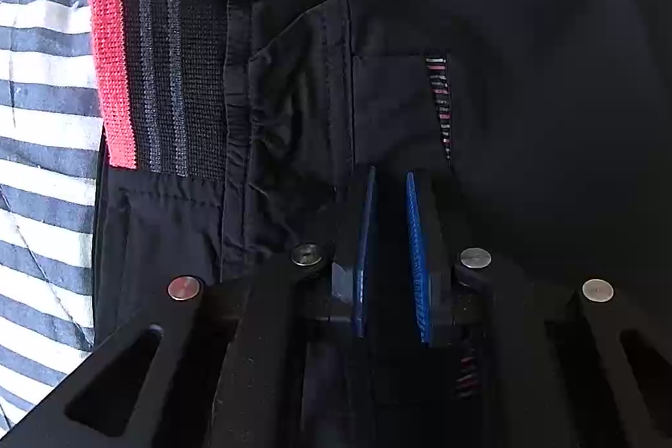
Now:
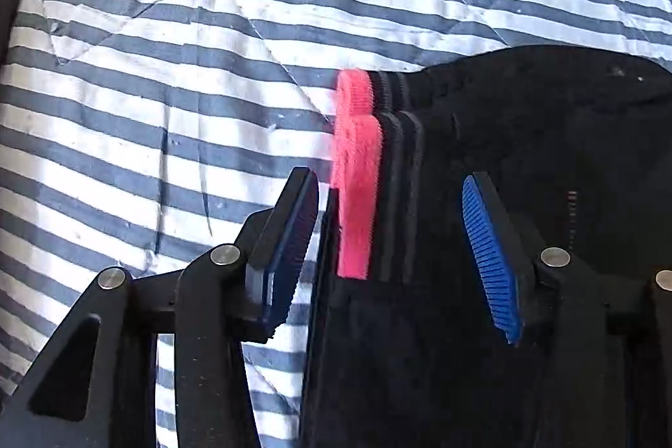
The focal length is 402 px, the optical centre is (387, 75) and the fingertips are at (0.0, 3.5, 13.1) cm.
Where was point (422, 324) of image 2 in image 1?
[215, 229]
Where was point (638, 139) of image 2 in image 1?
out of view
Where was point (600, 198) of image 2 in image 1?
[485, 68]
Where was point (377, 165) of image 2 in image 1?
[120, 14]
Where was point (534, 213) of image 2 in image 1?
[379, 89]
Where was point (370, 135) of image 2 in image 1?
out of view
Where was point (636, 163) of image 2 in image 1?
[536, 22]
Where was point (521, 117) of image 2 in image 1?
out of view
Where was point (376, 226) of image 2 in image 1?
[134, 96]
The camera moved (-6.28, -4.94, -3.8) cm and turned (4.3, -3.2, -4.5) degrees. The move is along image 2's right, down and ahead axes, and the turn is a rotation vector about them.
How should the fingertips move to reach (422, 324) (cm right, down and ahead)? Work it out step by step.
Same point in image 1: (215, 229)
Lens distortion: too large to triangulate
Depth ≈ 13.6 cm
Right of the camera ≈ 1.4 cm
Down from the camera ≈ 9.9 cm
Offset = (right, down, depth) − fingertips = (1.4, 9.9, 13.6) − (0.0, 3.5, 13.1) = (1.4, 6.4, 0.5) cm
Is that point where the fingertips would close? no
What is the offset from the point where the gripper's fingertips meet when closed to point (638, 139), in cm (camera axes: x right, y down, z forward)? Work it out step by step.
Same point in image 1: out of view, so can't triangulate
Depth ≈ 17.4 cm
Right of the camera ≈ 12.8 cm
Down from the camera ≈ 3.3 cm
Offset = (right, down, depth) − fingertips = (12.8, 3.3, 17.4) − (0.0, 3.5, 13.1) = (12.8, -0.2, 4.3) cm
Is that point where the fingertips would close? no
